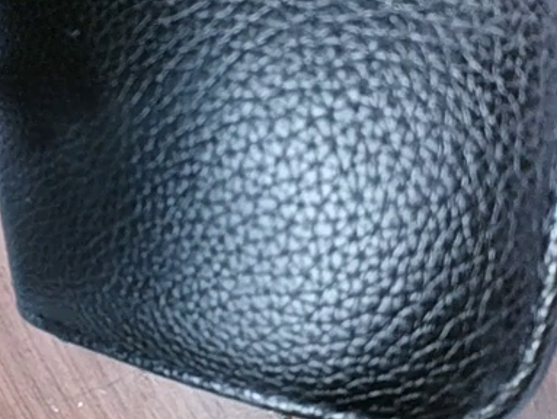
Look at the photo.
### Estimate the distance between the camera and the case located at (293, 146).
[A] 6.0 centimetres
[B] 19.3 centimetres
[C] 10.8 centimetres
A

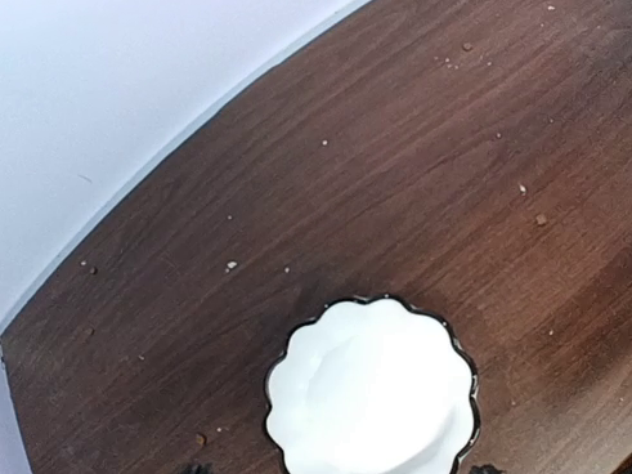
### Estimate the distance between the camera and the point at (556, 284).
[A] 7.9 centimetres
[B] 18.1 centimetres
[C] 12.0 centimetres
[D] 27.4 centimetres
D

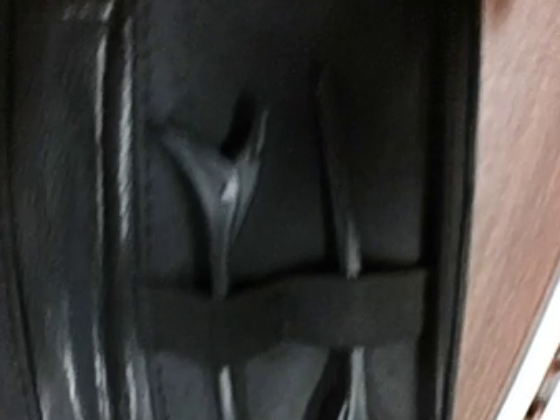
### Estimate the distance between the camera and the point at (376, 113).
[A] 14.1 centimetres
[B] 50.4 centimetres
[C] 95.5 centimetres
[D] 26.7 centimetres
A

